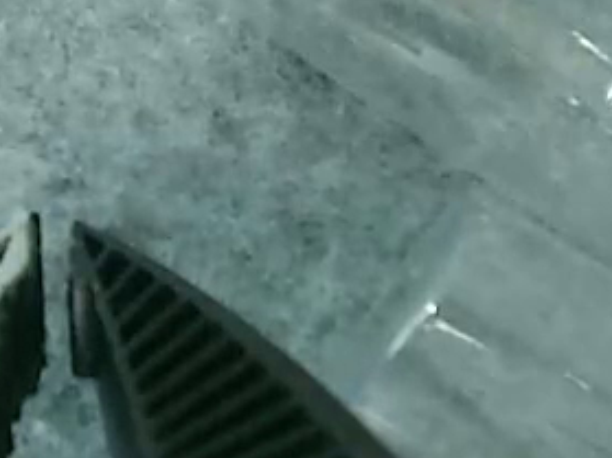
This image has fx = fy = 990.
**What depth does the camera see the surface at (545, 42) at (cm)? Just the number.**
15.3

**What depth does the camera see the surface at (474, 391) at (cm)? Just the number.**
15.2

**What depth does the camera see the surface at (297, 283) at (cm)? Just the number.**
15.6

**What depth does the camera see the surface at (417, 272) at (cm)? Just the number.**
15.6

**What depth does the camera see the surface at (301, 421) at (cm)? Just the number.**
9.9

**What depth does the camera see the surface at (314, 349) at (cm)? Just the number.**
15.4

